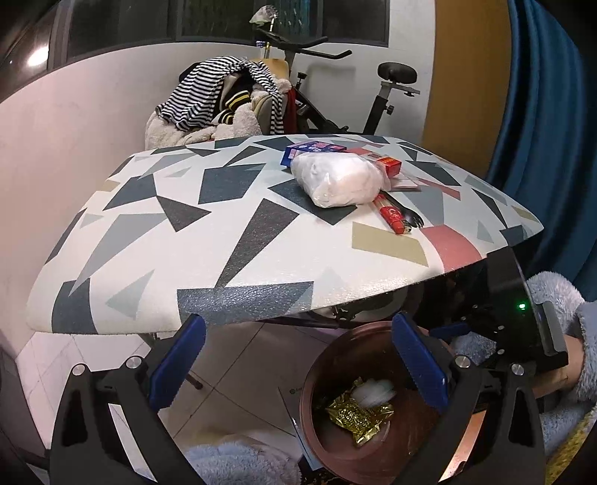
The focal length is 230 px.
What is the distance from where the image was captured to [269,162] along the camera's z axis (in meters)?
0.422

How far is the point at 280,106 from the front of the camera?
0.780m

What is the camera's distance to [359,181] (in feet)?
0.832

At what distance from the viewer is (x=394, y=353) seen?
36.1cm

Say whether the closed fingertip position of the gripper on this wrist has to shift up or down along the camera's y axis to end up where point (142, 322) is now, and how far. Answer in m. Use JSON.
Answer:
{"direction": "down", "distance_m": 0.029}

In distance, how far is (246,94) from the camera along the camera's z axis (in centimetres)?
73.3

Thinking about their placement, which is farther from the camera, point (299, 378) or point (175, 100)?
point (175, 100)

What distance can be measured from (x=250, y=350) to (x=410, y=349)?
63.0 cm

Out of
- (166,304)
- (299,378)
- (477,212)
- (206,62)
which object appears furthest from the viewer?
(206,62)

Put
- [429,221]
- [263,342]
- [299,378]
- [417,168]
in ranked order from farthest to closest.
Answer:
1. [263,342]
2. [299,378]
3. [417,168]
4. [429,221]

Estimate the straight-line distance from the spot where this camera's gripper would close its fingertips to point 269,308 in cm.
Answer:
5.6

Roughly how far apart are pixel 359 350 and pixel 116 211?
18.51 inches

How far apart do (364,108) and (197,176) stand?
4.103ft

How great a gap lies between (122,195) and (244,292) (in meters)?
0.336

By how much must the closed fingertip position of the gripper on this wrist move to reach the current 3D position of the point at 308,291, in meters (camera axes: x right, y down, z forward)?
(0.010, 0.002, 0.061)

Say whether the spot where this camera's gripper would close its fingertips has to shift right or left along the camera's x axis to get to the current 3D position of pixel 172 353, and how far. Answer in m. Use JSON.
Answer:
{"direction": "left", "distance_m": 0.049}

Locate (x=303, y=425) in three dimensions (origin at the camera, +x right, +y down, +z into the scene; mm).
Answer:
(8, 213, 215)

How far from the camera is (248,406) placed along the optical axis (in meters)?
0.494

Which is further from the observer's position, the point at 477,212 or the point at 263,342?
the point at 263,342

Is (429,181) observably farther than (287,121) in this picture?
No

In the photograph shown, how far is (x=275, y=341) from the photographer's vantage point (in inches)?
25.83

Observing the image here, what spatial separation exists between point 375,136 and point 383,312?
56.7cm

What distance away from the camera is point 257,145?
0.523 meters

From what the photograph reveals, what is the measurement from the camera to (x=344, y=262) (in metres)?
0.215

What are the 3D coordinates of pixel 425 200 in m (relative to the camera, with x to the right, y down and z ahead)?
(0.209, -0.078, 0.326)

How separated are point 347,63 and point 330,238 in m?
1.433

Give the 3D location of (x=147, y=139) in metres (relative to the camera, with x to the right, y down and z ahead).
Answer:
(-0.665, -0.486, 0.782)
